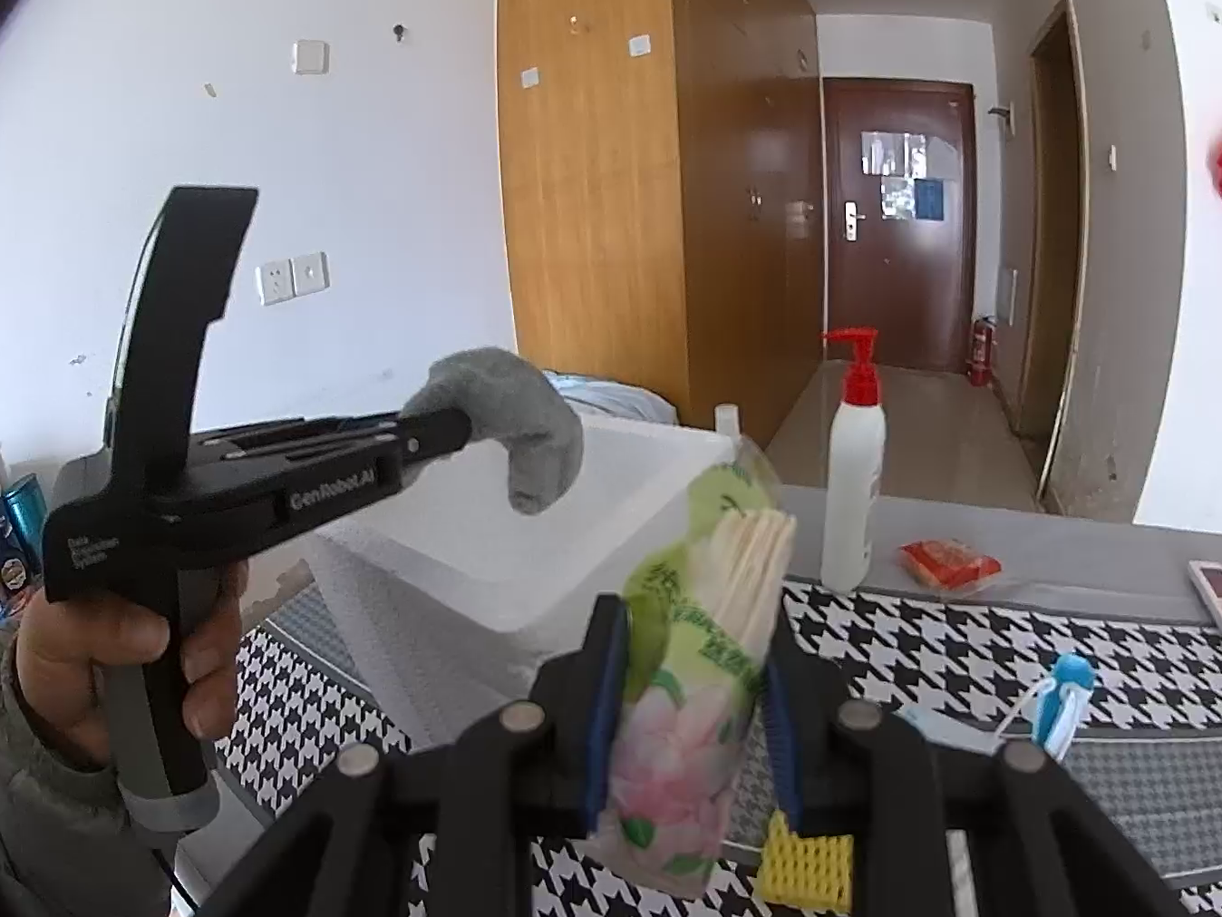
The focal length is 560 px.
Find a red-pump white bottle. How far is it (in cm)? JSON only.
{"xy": [856, 486], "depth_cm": 37.9}
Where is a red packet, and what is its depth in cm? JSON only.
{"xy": [949, 564], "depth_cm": 40.3}
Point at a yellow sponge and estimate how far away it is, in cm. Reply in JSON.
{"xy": [806, 868], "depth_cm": 20.7}
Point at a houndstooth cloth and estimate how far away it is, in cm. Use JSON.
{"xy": [959, 658], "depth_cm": 33.9}
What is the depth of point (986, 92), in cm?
262.0
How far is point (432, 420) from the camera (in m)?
0.208
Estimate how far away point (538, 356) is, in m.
1.703
